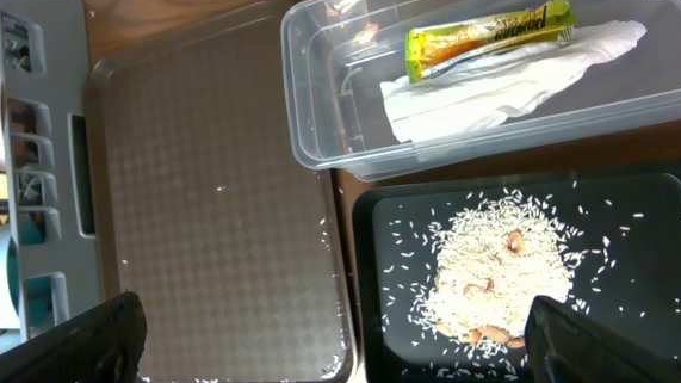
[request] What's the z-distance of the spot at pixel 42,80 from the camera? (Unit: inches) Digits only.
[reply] 16.6
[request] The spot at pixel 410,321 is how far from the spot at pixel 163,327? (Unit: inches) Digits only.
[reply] 11.0
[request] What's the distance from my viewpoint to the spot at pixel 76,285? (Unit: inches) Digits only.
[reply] 16.7
